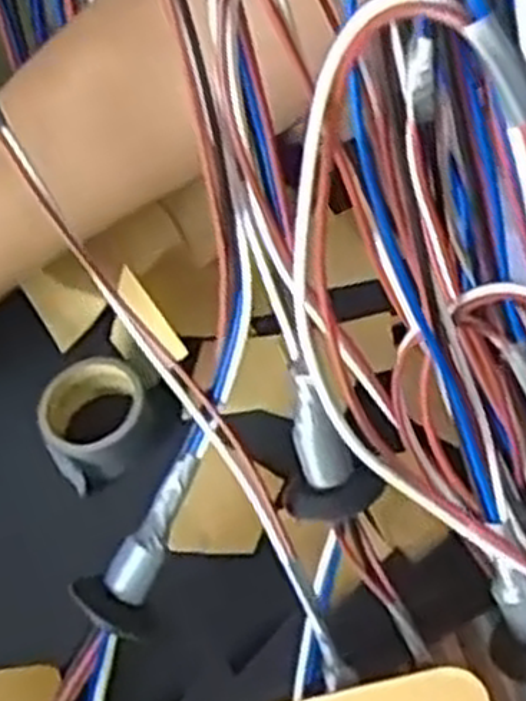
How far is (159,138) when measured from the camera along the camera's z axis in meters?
0.312

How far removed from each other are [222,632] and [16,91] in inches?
6.80

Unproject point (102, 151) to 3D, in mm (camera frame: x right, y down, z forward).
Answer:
(-48, -60, 308)

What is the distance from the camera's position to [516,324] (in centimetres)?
24.6

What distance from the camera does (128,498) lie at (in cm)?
35.7

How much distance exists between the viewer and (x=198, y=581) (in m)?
0.332

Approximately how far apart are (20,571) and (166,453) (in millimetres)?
61

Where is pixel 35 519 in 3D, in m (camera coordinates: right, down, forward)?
(-0.077, 0.057, 0.357)

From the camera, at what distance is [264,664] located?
304mm

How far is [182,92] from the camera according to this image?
1.005 feet

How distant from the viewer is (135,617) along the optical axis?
298mm

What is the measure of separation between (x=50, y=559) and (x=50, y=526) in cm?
1.1

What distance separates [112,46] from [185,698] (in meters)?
0.190

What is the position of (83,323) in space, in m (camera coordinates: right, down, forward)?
(-0.068, -0.011, 0.394)

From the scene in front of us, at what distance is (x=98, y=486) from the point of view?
1.182ft

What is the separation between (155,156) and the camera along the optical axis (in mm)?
315
